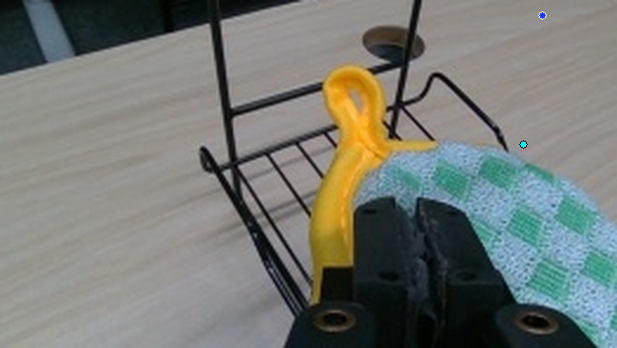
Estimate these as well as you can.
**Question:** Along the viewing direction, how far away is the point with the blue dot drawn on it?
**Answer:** about 44.8 centimeters

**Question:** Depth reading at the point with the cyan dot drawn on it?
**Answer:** about 33.5 centimeters

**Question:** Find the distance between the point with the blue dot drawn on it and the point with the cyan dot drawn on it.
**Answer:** about 17.8 centimeters

